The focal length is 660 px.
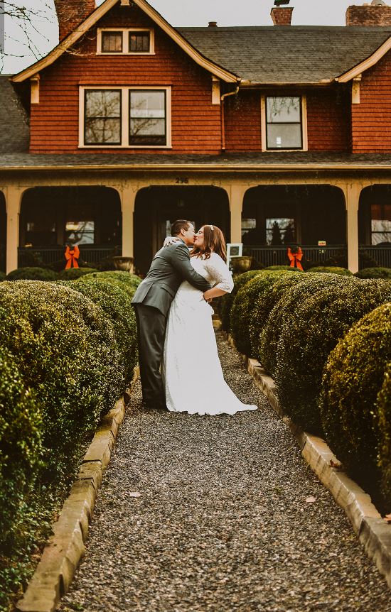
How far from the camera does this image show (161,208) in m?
21.4

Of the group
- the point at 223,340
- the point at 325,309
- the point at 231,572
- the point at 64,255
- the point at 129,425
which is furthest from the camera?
the point at 64,255

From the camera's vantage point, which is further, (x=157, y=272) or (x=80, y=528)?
(x=157, y=272)

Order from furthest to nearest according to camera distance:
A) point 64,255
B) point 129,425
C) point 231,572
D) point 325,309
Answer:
point 64,255 → point 129,425 → point 325,309 → point 231,572

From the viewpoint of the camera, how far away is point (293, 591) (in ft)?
10.3

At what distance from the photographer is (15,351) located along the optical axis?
374 centimetres

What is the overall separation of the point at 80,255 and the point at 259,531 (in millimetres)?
15694

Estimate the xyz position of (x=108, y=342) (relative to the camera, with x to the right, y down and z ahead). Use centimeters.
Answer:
(-76, 32, 573)

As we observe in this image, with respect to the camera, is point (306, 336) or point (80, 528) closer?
point (80, 528)

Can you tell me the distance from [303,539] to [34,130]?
1785 centimetres

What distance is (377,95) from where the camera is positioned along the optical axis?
19.7m

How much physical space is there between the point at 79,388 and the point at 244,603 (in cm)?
175

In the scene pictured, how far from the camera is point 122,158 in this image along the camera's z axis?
18.8 m

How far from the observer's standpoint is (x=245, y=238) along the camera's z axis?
71.1 ft

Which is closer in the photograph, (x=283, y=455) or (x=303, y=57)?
(x=283, y=455)

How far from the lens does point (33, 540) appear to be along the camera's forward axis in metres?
3.27

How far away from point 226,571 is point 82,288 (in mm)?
3878

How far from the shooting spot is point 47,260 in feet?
62.6

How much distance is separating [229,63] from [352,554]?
20.0m

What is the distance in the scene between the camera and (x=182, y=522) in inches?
160

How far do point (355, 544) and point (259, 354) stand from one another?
4.59 metres

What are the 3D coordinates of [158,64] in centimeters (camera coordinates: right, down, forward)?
(-111, -715, 1950)

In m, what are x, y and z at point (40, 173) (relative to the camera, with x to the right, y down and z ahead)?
(-4.29, -3.66, 18.17)
